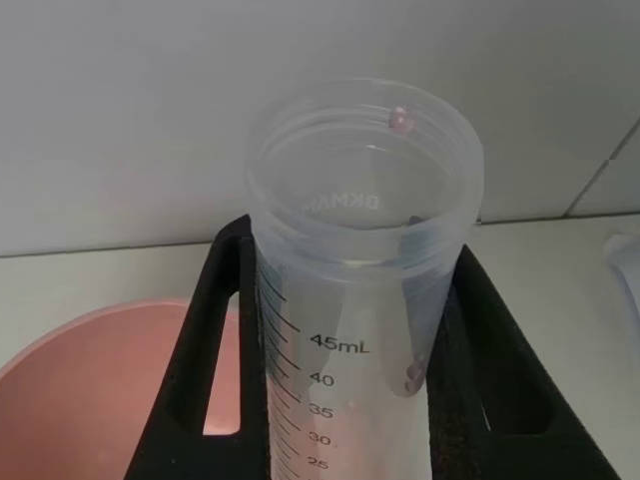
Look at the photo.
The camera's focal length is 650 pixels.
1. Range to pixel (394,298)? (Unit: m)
0.098 metres
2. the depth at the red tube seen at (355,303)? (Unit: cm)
9.7 centimetres
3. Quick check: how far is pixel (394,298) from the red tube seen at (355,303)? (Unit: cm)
0.6 centimetres
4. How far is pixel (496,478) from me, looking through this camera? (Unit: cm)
7.2 centimetres
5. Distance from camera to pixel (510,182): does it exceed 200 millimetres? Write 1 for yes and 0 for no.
1
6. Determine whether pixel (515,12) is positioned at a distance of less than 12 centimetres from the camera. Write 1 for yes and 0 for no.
0
